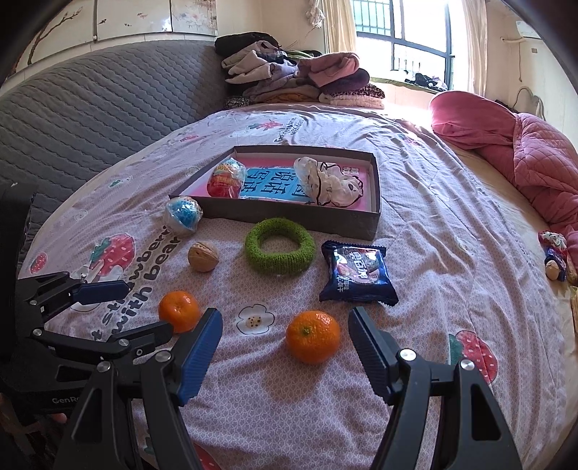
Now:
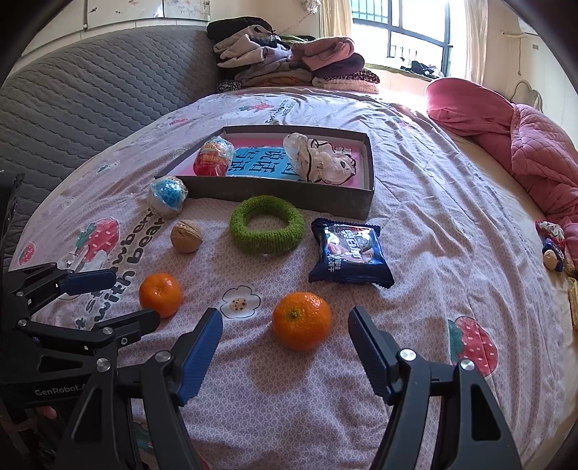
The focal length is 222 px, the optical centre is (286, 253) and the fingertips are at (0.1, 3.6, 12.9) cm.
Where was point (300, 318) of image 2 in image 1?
[312, 334]
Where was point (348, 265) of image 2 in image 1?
[355, 286]
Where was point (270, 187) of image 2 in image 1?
[282, 209]
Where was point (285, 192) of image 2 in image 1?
[296, 214]
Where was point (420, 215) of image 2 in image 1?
[424, 234]
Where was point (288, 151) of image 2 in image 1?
[297, 172]
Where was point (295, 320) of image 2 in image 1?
[307, 336]
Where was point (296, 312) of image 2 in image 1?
[308, 329]
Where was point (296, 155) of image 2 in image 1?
[306, 178]
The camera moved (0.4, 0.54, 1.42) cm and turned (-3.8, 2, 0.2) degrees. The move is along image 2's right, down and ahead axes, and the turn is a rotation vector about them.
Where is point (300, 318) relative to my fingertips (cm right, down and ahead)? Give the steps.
Match in image 1: (312, 334)
Lens distortion: small
Corrected for the turn = (312, 334) rotated by (3.8, -2, -0.2) degrees = (304, 317)
Parallax in x = 304 − 300 = 4 px, too small to triangulate
Depth by eye ≈ 13.5 cm
Right of the camera ≈ 0.8 cm
Down from the camera ≈ 4.1 cm
From the fingertips = (right, down, depth) − fingertips = (0.8, 4.1, 13.5) − (0.1, 3.6, 12.9) = (0.7, 0.5, 0.6) cm
Between the fingers? yes
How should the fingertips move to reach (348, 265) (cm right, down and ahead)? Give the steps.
Match in image 1: (355, 286)
Lens distortion: small
Corrected for the turn = (355, 286) rotated by (3.8, -2, -0.2) degrees = (346, 271)
Parallax in y = 271 − 265 = 6 px, too small to triangulate
Depth by eye ≈ 16.2 cm
Right of the camera = (x − centre x) × depth ÷ focal length = (348 − 286) × 16.2 ÷ 222 = 4.5 cm
Down from the camera = (y − centre y) × depth ÷ focal length = (265 − 253) × 16.2 ÷ 222 = 0.9 cm
From the fingertips = (right, down, depth) − fingertips = (4.5, 0.9, 16.2) − (0.1, 3.6, 12.9) = (4.4, -2.7, 3.3) cm
Between the fingers? no
